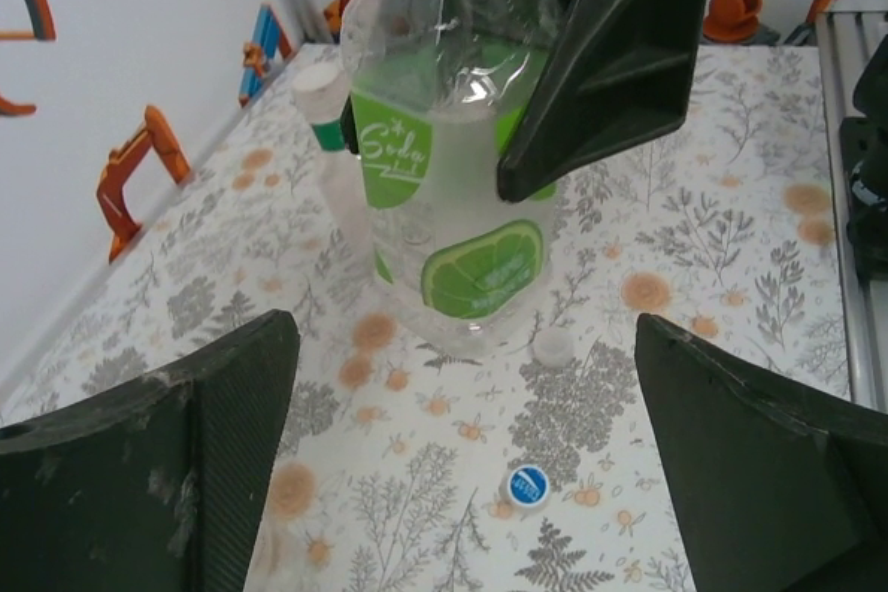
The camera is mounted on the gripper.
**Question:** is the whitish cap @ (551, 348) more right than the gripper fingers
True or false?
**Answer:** true

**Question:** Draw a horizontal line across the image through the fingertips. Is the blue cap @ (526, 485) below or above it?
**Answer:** In the image, the blue cap @ (526, 485) is below the fingertips.

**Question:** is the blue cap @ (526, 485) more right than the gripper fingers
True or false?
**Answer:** true

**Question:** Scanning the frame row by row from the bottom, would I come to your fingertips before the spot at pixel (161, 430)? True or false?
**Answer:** False.

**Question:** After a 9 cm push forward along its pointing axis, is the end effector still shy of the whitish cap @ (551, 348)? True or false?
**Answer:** true

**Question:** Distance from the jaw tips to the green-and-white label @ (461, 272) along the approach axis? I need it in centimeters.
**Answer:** Along the tool axis, the green-and-white label @ (461, 272) sits beyond the tool tip by 3.3 cm.

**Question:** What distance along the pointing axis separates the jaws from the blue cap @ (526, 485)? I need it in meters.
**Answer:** To be level with the blue cap @ (526, 485), the gripper must still advance 0.052 m.

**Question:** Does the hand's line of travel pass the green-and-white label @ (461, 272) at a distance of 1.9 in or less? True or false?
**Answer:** true

